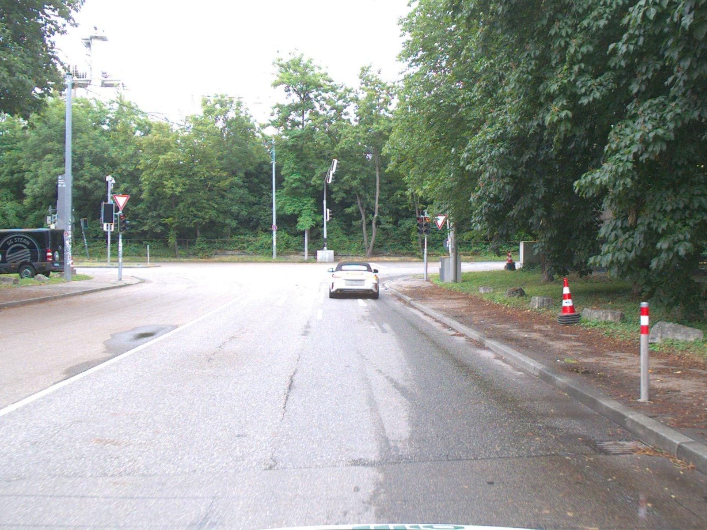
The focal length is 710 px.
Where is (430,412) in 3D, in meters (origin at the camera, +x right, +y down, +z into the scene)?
(0.78, 1.42, 7.18)

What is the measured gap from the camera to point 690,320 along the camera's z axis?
13.0 meters

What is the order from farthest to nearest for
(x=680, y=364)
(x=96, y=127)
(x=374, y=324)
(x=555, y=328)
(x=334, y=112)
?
(x=96, y=127) > (x=334, y=112) > (x=374, y=324) > (x=555, y=328) > (x=680, y=364)

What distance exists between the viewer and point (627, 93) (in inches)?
496

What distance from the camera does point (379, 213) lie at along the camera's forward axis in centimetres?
6269

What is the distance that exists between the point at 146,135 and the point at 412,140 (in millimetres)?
44883

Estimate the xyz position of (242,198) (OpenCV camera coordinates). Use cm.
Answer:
(-1051, -602, 6794)

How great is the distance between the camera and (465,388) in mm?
8648

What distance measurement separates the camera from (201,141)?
56628mm

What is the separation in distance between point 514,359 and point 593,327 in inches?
150

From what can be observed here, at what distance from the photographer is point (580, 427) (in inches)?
262

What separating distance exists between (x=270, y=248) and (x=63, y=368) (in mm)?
52893

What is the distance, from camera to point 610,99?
43.1ft

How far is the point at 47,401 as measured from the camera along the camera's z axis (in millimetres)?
7711

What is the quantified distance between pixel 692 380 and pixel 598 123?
6.74 metres

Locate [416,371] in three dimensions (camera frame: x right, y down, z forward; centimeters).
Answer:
(87, 141, 994)

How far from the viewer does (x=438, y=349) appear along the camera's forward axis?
12.3 m

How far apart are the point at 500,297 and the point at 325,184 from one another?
131 feet

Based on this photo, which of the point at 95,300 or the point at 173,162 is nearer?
the point at 95,300

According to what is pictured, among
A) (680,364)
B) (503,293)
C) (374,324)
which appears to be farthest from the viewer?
(503,293)

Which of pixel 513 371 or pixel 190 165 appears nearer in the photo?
pixel 513 371

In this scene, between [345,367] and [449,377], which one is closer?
[449,377]

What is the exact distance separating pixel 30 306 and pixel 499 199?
14.3 m
